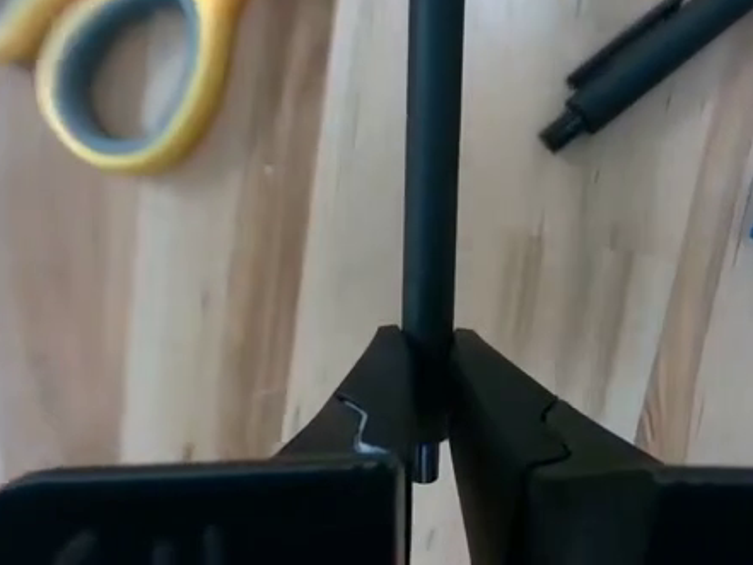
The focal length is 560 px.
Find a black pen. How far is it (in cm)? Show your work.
Pixel: (673, 33)
Edges: (654, 8), (692, 56)
Apparent size = sqrt((692 - 654)^2 + (56 - 8)^2) = 61 px
True size: about 1.3 cm
Distance = focal length * true size / apparent size = 560 * 1.3 / 61 = 11.9 cm
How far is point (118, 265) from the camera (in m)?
0.140
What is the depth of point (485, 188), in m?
0.128
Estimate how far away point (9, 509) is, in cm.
3.4
